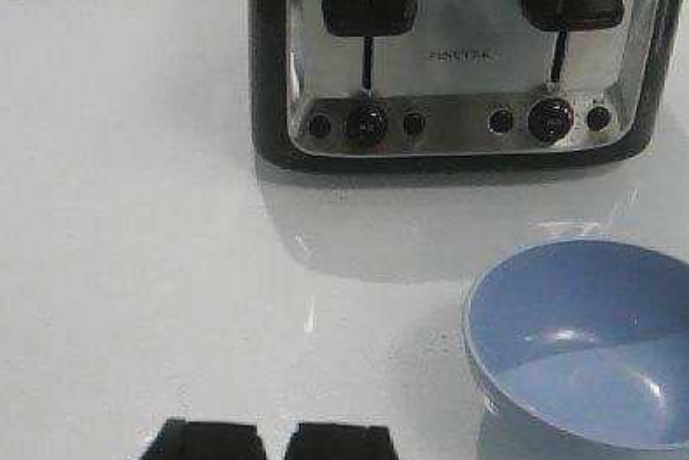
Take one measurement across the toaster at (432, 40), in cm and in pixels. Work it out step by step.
True span ≈ 25.1 cm
Edge pixels: (250, 40), (672, 40)
Span in pixels = 672 - 250 = 422 px
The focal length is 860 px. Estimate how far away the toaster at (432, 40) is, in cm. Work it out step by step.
Distance = focal length × true span / span in pixels = 860 × 25.1 / 422 = 51.2 cm
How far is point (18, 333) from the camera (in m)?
0.501
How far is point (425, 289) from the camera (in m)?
0.508
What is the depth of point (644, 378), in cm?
44.1
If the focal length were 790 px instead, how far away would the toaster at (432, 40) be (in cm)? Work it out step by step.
Distance = focal length × true span / span in pixels = 790 × 25.1 / 422 = 47.0 cm
